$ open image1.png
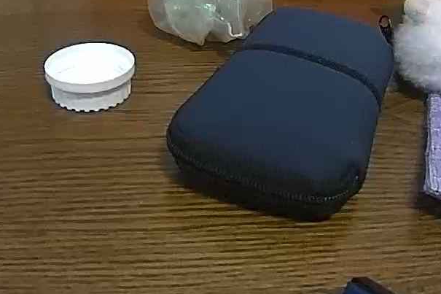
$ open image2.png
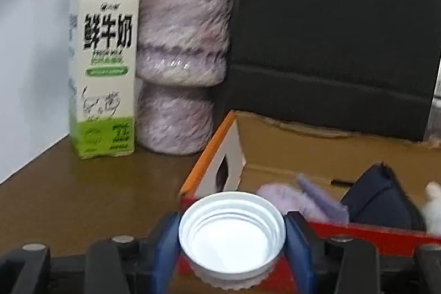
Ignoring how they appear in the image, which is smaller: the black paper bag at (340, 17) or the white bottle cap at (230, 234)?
the white bottle cap

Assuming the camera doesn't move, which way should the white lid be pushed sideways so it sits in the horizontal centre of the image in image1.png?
right

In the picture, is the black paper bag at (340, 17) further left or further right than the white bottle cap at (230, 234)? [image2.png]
right

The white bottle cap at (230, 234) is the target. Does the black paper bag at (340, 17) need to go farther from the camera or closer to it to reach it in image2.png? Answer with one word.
closer

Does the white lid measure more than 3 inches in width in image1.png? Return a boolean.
false

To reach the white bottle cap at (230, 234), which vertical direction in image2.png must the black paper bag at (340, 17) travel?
down

